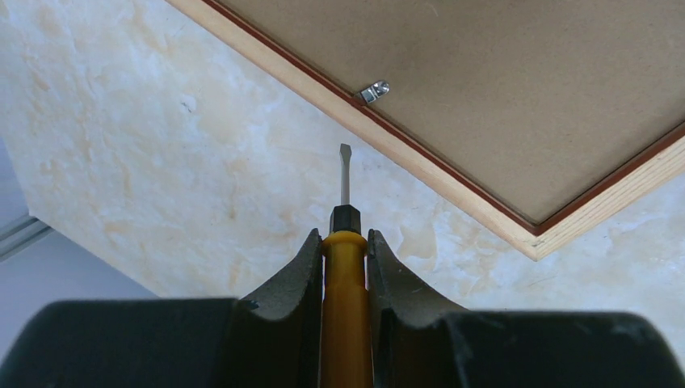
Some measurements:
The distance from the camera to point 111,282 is 52.4 centimeters.
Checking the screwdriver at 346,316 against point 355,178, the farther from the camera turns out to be point 355,178.
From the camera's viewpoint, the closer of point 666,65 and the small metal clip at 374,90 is point 666,65.
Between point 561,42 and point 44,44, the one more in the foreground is point 561,42.
